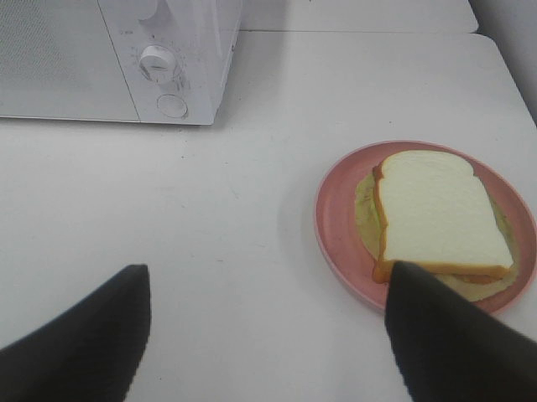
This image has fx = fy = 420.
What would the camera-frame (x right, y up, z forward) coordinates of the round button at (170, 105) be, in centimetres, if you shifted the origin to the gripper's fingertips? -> [-11.7, 12.7, 38.0]
